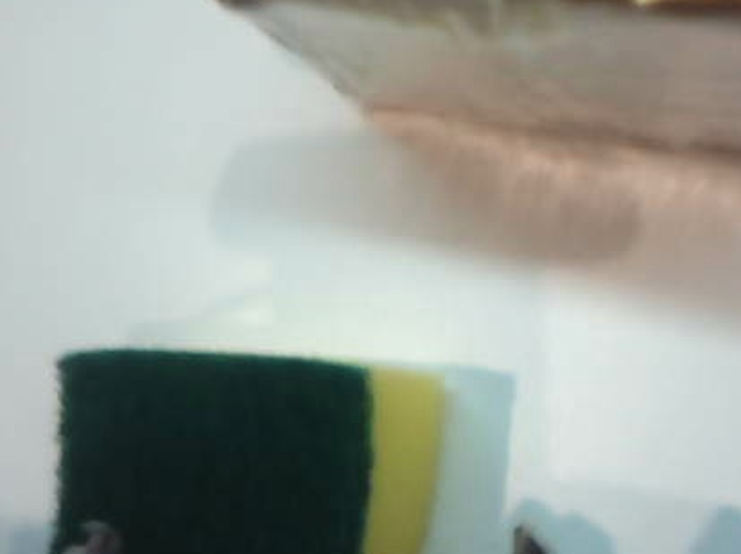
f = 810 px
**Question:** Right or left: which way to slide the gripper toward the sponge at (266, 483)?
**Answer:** Left.

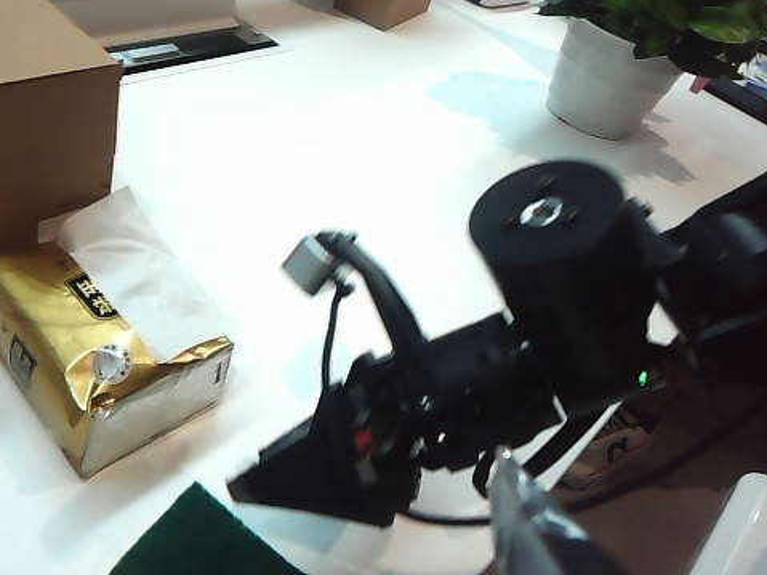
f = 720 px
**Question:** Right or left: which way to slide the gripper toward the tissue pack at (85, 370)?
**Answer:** Left.

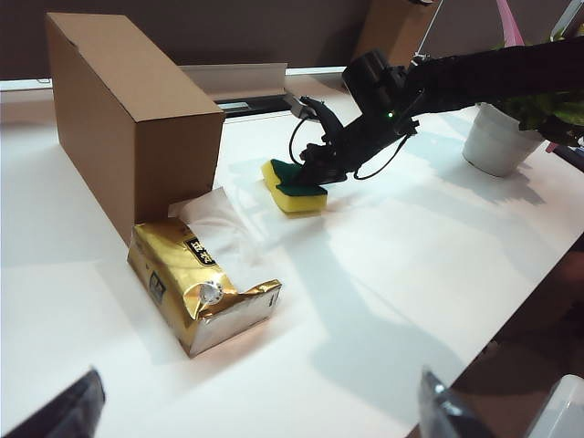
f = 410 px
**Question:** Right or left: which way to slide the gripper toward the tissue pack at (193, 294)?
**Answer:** Left.

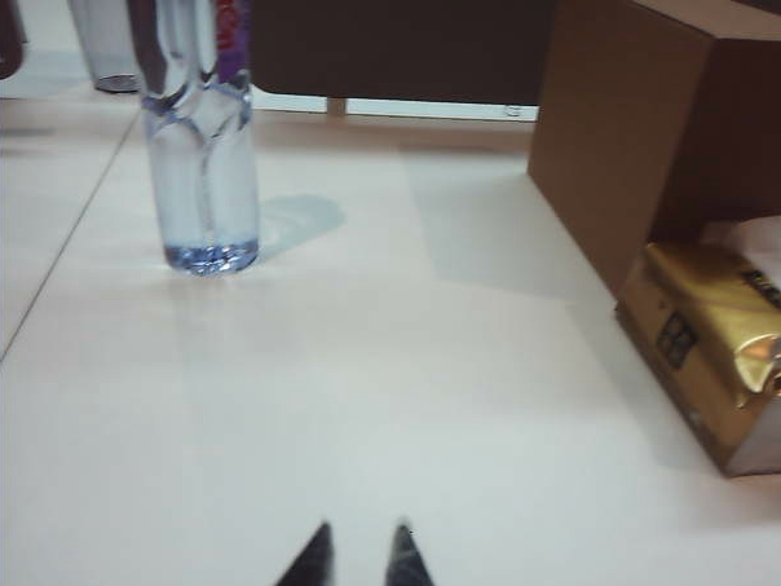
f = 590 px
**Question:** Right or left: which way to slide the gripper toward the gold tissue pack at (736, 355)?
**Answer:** Right.

